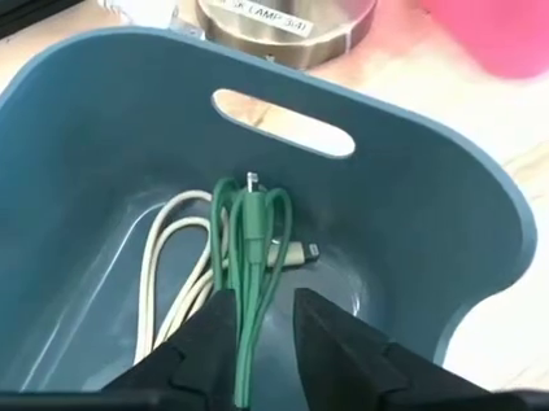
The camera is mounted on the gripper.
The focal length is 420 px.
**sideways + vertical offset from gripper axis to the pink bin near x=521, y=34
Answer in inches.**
4.7 in to the right; 3.0 in up

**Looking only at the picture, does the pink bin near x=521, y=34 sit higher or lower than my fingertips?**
Higher

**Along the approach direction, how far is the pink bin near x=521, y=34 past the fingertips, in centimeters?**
About 10.7 cm

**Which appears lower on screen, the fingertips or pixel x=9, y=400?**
Pixel x=9, y=400

